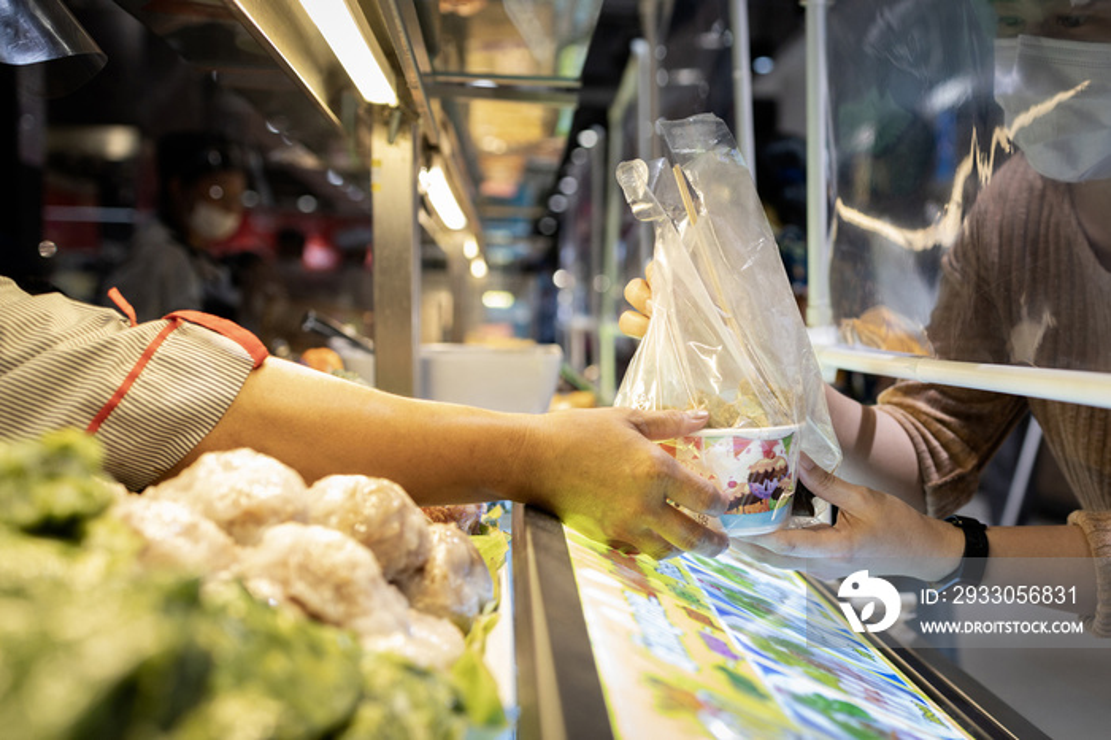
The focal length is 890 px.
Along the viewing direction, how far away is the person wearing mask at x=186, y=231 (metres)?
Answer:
2.056 m
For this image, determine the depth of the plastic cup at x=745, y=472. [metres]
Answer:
0.621 m
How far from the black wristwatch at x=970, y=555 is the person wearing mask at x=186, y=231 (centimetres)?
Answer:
182.2 cm
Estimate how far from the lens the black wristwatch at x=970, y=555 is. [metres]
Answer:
0.801 m
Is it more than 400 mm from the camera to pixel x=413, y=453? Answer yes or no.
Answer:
Yes
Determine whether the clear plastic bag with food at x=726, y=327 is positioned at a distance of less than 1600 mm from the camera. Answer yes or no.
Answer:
Yes
